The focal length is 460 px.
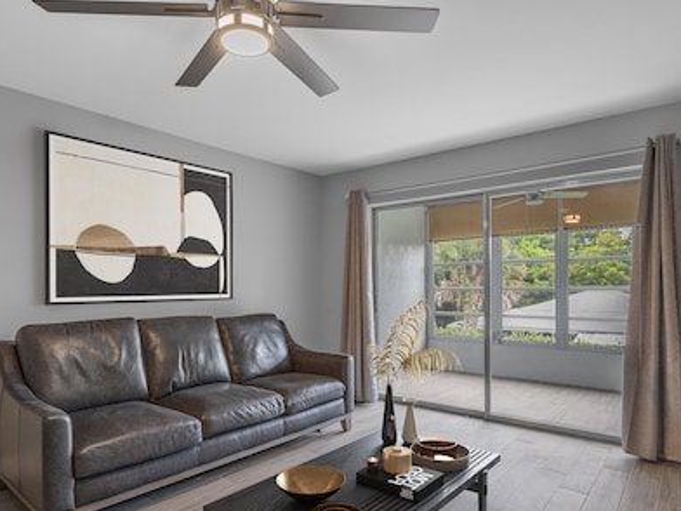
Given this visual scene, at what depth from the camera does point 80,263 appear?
10.6ft

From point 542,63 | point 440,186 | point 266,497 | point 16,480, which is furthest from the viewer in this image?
point 440,186

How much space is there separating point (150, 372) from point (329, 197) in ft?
9.32

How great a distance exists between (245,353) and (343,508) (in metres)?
2.18

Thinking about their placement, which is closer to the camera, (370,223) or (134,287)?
(134,287)

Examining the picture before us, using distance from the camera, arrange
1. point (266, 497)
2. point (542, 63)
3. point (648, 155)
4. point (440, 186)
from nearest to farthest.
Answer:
point (266, 497), point (542, 63), point (648, 155), point (440, 186)

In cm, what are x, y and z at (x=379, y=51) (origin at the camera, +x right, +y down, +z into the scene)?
(21, -109, 258)

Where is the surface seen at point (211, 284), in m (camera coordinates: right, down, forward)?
(-1.15, 0.26, 4.05)

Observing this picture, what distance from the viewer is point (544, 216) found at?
4086 mm

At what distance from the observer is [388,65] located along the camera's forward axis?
2.75m

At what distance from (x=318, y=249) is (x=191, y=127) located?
2047 mm

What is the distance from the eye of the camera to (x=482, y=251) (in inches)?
172

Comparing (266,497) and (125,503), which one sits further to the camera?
(125,503)

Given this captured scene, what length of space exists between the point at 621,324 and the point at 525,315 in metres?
0.76

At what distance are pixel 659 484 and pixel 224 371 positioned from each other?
9.89 ft

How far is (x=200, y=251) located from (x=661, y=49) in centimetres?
340

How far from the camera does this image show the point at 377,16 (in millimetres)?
1782

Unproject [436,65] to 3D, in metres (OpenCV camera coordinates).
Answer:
(0.55, -1.08, 2.76)

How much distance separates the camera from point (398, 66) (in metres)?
2.77

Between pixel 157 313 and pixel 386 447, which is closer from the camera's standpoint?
pixel 386 447

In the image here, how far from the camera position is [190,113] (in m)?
3.42

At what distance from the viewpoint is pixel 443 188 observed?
4.48 m

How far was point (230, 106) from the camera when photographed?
10.8 ft
